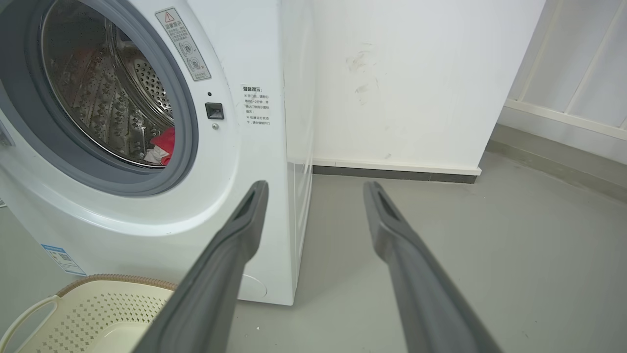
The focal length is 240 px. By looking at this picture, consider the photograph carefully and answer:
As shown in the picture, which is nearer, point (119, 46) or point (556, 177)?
point (119, 46)

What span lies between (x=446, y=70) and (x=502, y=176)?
59.7 centimetres

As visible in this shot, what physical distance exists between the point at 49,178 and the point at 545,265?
1242mm

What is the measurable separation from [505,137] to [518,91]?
235 mm

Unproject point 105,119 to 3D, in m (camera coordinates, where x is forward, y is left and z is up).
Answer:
(0.581, 0.507, 0.132)

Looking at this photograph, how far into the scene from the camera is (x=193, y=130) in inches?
13.94

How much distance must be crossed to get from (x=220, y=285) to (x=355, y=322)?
0.601m

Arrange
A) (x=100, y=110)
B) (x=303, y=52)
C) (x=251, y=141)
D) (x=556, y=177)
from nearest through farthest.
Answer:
(x=251, y=141) → (x=303, y=52) → (x=100, y=110) → (x=556, y=177)

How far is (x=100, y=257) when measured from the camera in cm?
53.8

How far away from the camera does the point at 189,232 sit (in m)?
0.446

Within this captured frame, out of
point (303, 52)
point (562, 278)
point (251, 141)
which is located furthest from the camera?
point (562, 278)

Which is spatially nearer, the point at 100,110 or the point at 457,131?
the point at 100,110

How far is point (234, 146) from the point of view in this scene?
353 millimetres

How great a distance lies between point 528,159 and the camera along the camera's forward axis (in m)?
1.133

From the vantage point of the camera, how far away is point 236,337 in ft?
1.674

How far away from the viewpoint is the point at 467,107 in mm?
852

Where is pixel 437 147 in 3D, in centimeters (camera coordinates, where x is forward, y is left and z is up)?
(94.5, -49.5, 10.0)

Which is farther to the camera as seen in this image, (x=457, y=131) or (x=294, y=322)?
(x=457, y=131)

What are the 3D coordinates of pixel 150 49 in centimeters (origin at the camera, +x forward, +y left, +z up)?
(29.3, 19.9, 15.3)

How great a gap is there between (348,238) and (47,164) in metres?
0.734

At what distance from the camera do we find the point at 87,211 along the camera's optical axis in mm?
474

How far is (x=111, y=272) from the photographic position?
569 mm

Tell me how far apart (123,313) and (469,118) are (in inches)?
46.30
